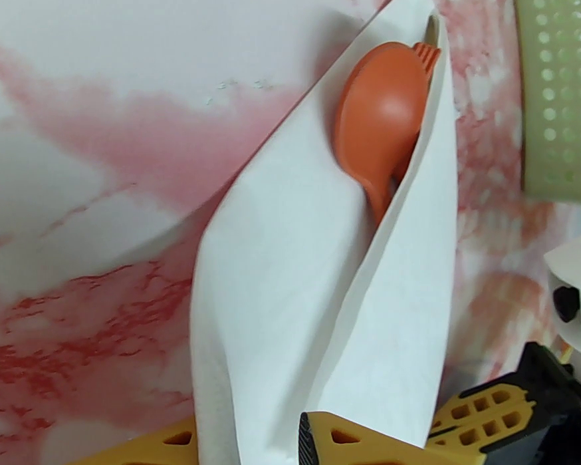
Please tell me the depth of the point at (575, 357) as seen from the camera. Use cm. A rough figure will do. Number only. 20
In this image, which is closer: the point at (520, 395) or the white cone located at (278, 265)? white cone located at (278, 265)
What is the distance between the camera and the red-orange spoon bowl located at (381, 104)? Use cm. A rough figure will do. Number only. 13
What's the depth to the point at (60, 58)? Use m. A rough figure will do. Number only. 0.07
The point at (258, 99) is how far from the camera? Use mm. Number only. 111
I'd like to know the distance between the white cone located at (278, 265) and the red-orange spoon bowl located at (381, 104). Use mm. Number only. 55
